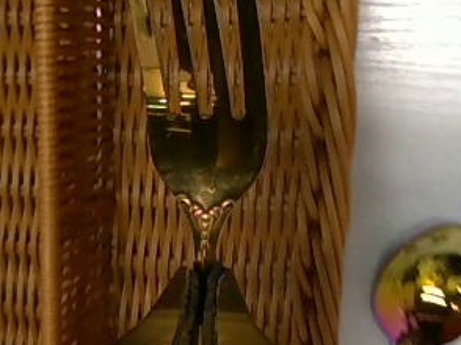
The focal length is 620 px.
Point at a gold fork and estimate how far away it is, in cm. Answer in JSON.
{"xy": [209, 157], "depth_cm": 13.7}
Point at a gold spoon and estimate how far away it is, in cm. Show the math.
Pixel: (436, 286)
Edges: (391, 258), (455, 337)
Size in the image = sqrt((455 - 391)**2 + (337 - 258)**2) = 102 px
Physical size ~ 3.8 cm
Depth = focal length * physical size / size in the image = 620 * 3.8 / 102 = 23.1 cm
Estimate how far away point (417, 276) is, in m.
0.23
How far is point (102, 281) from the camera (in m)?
0.27
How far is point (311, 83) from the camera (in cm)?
19.4
